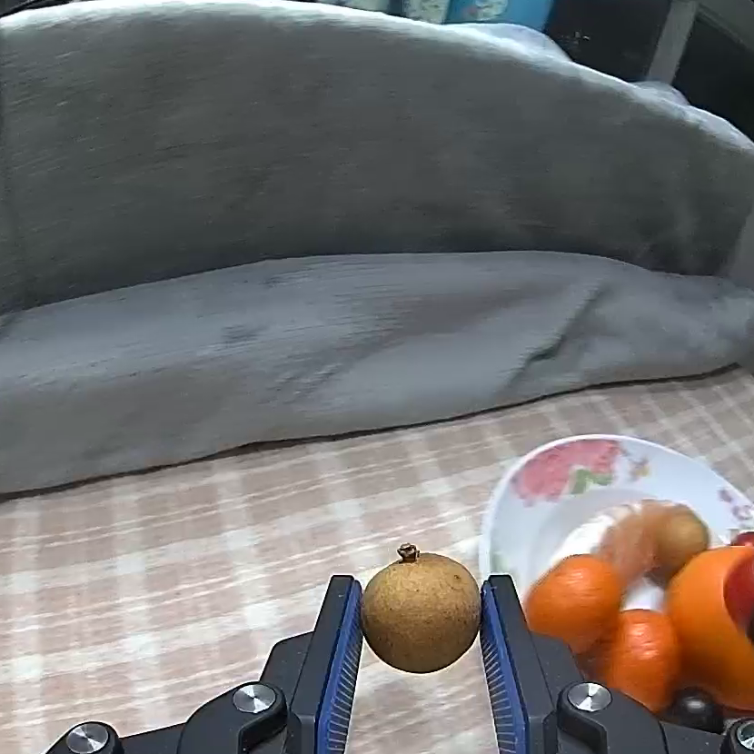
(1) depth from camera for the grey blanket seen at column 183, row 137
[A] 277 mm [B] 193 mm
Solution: B
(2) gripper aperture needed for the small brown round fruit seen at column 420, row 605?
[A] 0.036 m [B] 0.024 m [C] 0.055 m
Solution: B
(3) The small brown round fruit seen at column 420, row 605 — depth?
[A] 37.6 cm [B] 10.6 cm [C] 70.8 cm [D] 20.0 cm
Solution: B
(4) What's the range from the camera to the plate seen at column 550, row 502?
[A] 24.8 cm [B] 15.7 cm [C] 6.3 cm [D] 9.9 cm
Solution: A
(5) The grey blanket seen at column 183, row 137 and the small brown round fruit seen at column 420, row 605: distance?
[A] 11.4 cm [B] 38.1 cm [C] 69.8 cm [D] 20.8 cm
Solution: D
